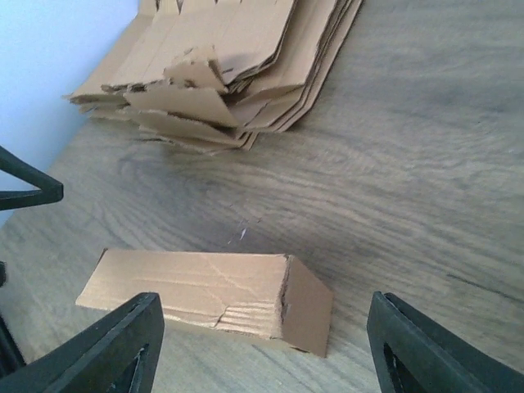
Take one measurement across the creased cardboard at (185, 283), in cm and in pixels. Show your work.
True size ≈ 20.0 cm
Edges: (96, 267), (331, 310)
Apparent size = √((331 − 96)² + (310 − 267)²) = 239 px
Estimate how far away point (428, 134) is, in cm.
29.7
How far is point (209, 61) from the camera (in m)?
0.38
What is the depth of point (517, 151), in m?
0.26
